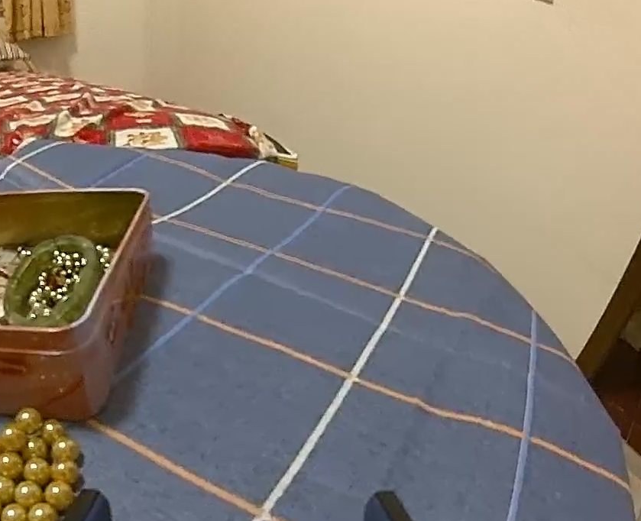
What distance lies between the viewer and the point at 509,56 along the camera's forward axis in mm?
1131

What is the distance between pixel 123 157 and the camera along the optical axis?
16.78 inches

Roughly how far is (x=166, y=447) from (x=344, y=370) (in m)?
0.098

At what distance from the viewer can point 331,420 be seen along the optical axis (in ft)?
0.652

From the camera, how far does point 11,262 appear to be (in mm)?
267

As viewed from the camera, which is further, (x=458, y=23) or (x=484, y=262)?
(x=458, y=23)

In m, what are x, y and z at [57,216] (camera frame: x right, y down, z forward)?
(-0.171, -0.037, 0.278)

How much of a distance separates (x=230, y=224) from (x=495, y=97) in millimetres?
1106

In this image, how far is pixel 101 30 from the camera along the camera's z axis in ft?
6.963

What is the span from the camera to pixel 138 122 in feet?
1.951

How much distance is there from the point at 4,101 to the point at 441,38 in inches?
44.91

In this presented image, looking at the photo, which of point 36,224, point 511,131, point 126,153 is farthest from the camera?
point 511,131

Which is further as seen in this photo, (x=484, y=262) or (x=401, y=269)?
(x=484, y=262)

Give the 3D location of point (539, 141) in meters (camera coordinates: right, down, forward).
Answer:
(0.594, -0.347, 1.145)

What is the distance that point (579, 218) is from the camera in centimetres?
112.0

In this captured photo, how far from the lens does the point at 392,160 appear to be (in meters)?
1.501

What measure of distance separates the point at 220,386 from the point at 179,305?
0.069 meters

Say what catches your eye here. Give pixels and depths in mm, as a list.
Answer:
- blue checked cloth (322,332): 255 mm
